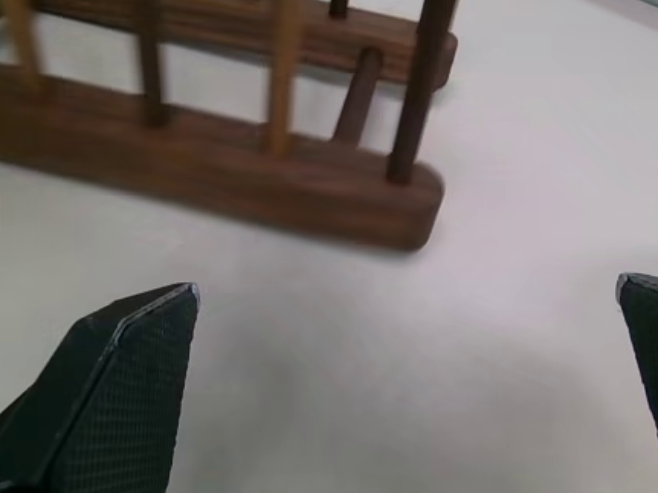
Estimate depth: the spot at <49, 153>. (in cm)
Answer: about 19.0cm
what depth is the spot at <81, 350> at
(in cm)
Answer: about 7.1cm
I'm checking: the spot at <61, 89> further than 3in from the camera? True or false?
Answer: true
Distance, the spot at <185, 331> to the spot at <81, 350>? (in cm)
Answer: about 2.6cm
